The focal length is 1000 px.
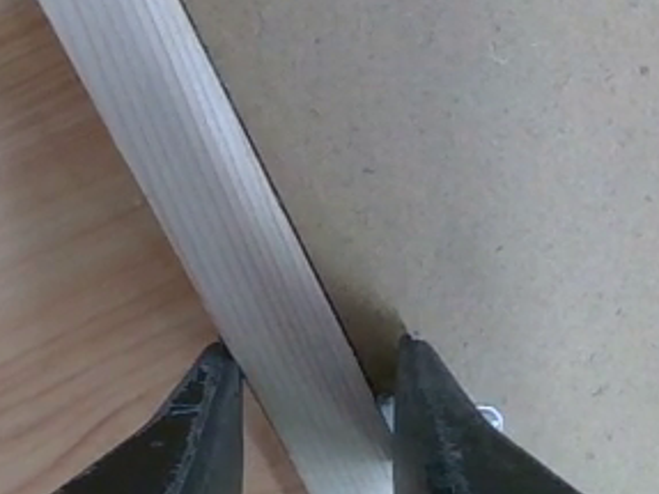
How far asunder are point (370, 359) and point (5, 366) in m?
0.057

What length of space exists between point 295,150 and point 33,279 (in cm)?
4.3

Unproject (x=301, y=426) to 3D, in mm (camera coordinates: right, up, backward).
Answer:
(-4, -29, -159)

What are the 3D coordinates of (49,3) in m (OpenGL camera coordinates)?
(-0.037, 0.032, -0.130)

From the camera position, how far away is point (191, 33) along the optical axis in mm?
137

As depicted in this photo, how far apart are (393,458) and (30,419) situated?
57 millimetres

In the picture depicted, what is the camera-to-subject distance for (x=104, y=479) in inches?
3.65

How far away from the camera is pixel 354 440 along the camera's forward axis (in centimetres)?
16.2

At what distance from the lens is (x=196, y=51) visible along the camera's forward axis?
137 millimetres

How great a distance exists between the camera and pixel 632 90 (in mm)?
152

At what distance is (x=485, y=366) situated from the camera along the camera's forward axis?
6.50 inches

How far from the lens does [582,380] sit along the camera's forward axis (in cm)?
17.0

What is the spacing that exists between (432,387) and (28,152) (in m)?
0.066

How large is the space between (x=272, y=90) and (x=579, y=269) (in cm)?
5.9

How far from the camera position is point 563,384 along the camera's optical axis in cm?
16.9

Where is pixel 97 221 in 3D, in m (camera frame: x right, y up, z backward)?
(-0.034, 0.004, -0.146)

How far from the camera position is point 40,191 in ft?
0.468

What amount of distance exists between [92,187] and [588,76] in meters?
0.076
